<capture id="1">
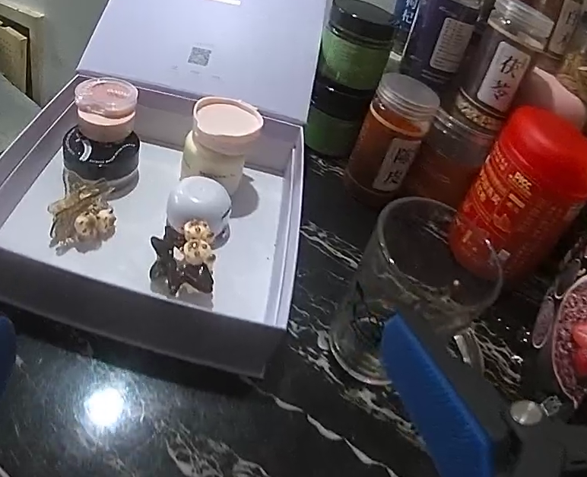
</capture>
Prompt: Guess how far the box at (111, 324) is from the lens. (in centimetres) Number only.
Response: 27.7

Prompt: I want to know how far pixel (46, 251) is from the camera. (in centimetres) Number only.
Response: 31.3

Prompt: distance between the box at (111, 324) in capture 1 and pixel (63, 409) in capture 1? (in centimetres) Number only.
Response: 6.4

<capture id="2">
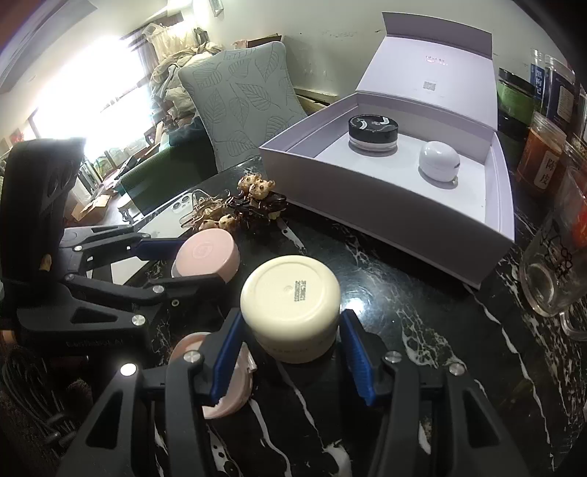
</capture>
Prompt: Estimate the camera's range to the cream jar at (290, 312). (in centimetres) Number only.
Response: 10.4

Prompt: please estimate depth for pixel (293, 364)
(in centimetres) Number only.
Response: 13.7

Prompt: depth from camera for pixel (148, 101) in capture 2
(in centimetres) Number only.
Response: 183.2

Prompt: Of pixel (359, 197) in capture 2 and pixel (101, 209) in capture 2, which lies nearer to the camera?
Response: pixel (359, 197) in capture 2

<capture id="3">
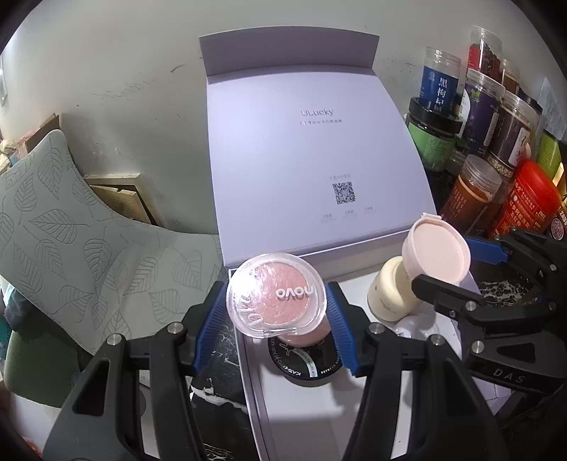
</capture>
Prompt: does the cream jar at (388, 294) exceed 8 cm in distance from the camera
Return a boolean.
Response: True

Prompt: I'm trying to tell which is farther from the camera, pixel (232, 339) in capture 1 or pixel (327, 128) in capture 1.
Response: pixel (327, 128) in capture 1

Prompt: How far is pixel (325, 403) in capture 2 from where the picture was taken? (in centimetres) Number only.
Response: 11.7

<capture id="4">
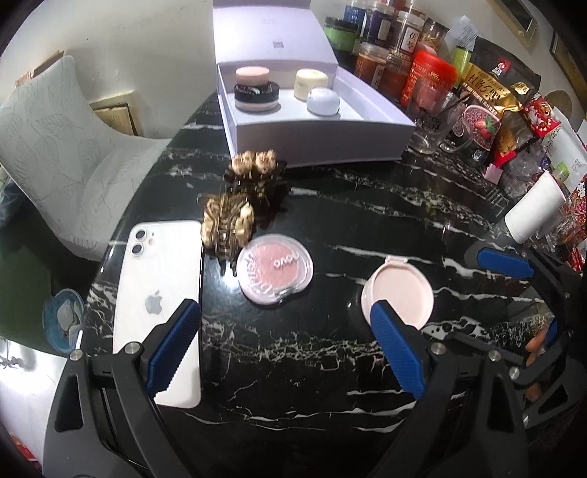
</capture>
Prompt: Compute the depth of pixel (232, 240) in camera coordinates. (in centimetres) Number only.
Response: 16.3

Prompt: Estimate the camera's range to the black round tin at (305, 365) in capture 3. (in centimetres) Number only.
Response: 14.0

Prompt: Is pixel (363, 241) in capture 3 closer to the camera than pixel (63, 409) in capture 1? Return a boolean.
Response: True

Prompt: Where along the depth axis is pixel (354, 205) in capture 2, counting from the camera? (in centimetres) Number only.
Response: 17.3

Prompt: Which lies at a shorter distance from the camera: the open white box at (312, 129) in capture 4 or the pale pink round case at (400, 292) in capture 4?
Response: pale pink round case

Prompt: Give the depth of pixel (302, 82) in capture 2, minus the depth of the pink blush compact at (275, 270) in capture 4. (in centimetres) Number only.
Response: 67.8

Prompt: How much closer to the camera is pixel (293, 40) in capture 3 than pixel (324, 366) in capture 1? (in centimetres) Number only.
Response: 14.1

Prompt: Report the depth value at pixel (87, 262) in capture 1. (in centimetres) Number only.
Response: 31.9

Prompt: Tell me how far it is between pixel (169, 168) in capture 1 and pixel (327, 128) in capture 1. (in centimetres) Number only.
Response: 17.1

